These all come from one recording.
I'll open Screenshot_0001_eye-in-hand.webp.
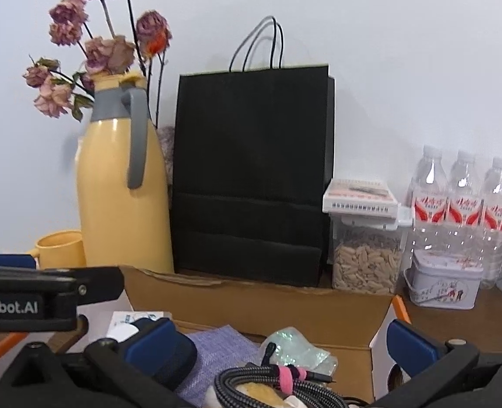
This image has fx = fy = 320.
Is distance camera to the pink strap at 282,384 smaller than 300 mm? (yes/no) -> yes
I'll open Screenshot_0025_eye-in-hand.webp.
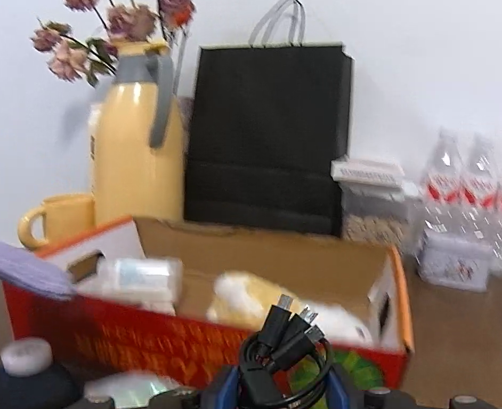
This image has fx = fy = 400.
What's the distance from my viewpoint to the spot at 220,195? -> Estimated at 652 mm.
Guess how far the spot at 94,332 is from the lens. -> Maybe 266 mm.
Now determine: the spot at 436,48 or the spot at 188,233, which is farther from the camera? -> The spot at 436,48 sits farther back.
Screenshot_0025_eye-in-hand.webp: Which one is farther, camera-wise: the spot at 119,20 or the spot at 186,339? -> Probably the spot at 119,20.
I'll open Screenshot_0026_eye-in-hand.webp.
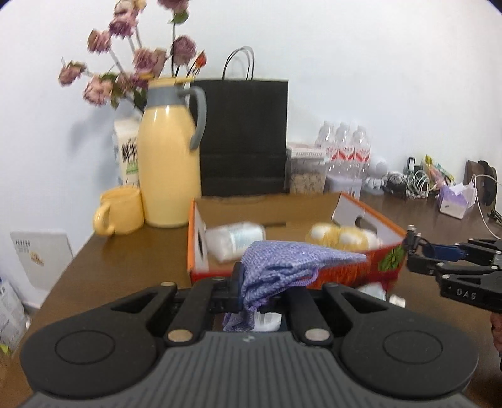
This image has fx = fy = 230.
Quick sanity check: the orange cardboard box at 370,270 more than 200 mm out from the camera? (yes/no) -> yes
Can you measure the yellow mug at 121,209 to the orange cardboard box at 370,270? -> Best guess: 461 mm.
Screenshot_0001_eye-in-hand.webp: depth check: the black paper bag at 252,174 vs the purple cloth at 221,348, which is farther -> The black paper bag sits farther back.
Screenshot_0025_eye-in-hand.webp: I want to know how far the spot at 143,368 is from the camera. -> Its depth is about 260 mm.
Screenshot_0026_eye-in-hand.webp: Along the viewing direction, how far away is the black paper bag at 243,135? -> Somewhere near 578 mm.
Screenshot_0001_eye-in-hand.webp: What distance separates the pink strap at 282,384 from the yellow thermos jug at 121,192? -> About 317 mm, straight-line.
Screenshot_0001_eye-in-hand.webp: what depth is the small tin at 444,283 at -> The small tin at 444,283 sits about 385 mm away.
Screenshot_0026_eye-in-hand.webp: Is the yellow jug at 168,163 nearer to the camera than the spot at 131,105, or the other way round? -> The yellow jug at 168,163 is nearer.
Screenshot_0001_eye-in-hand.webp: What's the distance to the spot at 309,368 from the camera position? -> About 223 mm from the camera.
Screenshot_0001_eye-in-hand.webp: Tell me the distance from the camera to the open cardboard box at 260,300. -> The open cardboard box at 260,300 sits about 329 mm away.
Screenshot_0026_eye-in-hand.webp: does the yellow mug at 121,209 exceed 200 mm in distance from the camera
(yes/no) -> yes
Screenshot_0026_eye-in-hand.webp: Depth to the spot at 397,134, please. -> It's roughly 729 mm from the lens.
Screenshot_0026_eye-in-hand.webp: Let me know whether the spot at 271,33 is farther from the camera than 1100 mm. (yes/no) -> no
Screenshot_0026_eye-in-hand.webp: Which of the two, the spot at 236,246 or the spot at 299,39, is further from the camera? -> The spot at 299,39 lies farther out.
